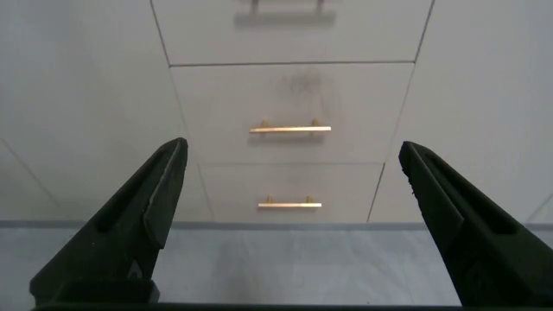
[INFO] greater camera distance (the surface at (237, 227), the surface at (449, 142)): The surface at (237, 227)
[INFO] the surface at (89, 192) range from camera: 0.77m
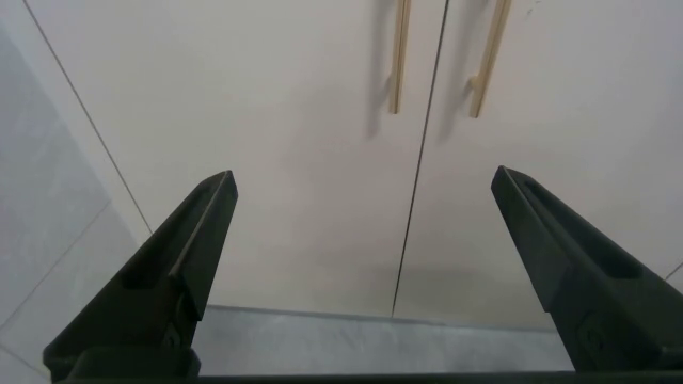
[INFO] greater camera distance (the surface at (46, 128), the surface at (415, 67)): The surface at (46, 128)
[INFO] the surface at (291, 174) range from camera: 0.45m
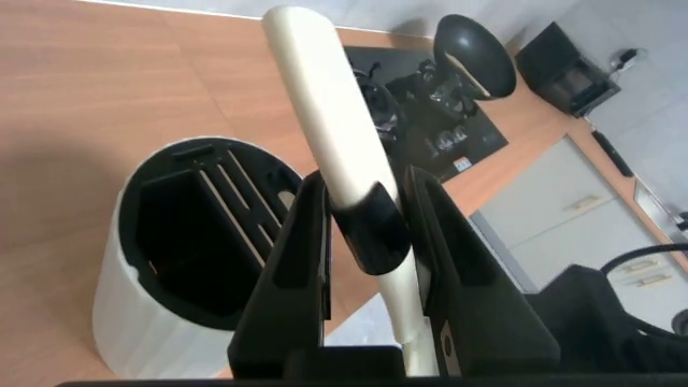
[INFO] greater camera distance (the surface at (624, 72), the surface at (48, 291)): The surface at (624, 72)
[INFO] the surface at (406, 39) range from camera: 0.98m
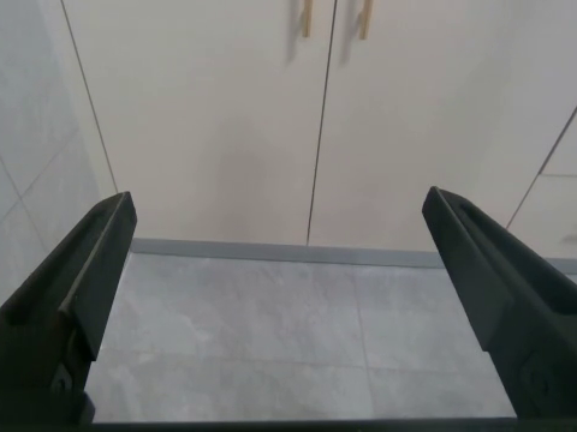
[INFO] greater camera distance (the surface at (548, 169), the surface at (375, 310)): The surface at (375, 310)
[INFO] the surface at (439, 35) range from camera: 0.62m
